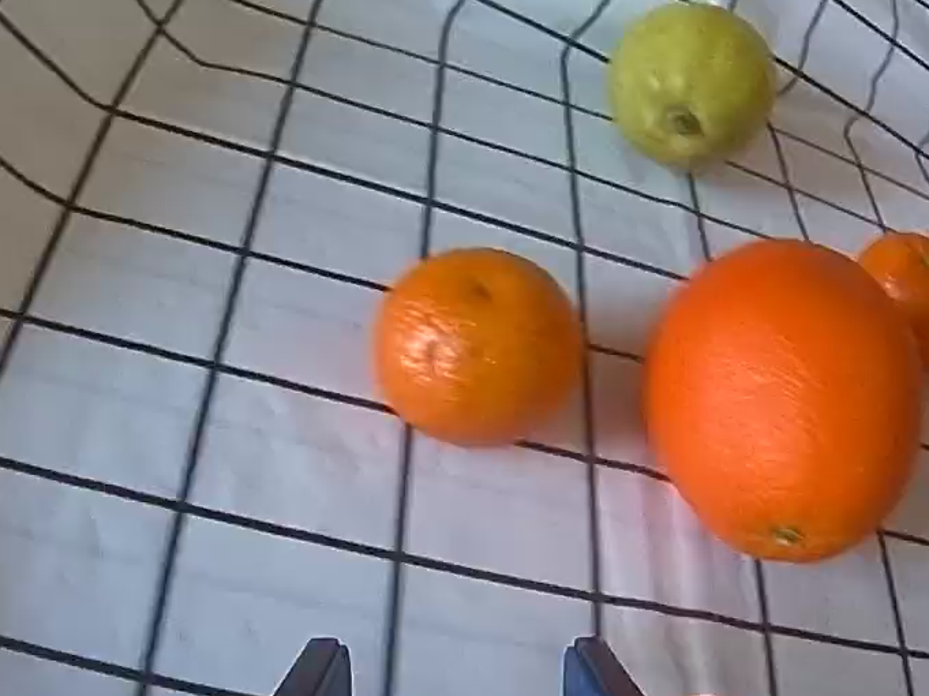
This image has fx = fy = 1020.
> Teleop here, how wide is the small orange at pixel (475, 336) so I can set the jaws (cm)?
4.7
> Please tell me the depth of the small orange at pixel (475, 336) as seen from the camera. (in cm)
21.8
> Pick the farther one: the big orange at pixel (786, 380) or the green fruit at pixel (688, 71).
green fruit
